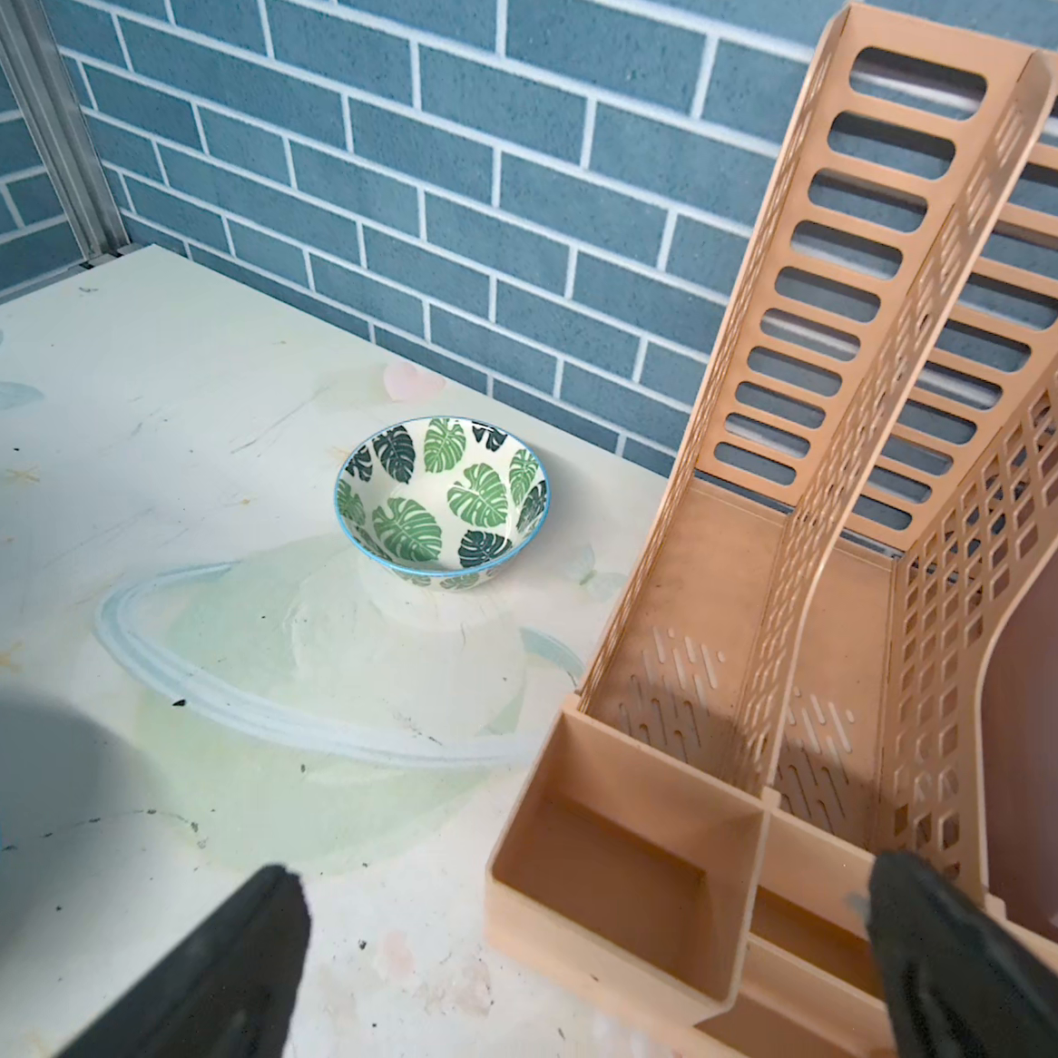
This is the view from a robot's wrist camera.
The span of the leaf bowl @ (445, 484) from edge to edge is 4.5 inches.
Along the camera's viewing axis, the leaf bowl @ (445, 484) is 16.5 inches out.
